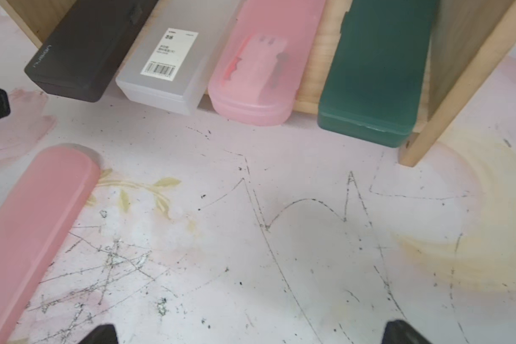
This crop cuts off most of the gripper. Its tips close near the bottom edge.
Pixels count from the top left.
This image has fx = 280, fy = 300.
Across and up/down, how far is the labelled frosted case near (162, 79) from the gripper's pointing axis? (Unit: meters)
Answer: To center the labelled frosted case near (162, 79) on the tool axis, the gripper moves 0.073 meters to the left and 0.048 meters up.
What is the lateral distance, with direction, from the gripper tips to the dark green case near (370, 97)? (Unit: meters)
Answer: The lateral shift required before the jaws line up with the dark green case near (370, 97) is 0.091 meters to the right.
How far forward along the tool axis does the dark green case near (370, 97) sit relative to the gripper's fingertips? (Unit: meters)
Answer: The fingertips would draw even with the dark green case near (370, 97) after a forward move of 0.151 meters.
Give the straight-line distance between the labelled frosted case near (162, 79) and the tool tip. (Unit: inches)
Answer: The gap between the jaw tips and the labelled frosted case near (162, 79) is about 8.1 inches.
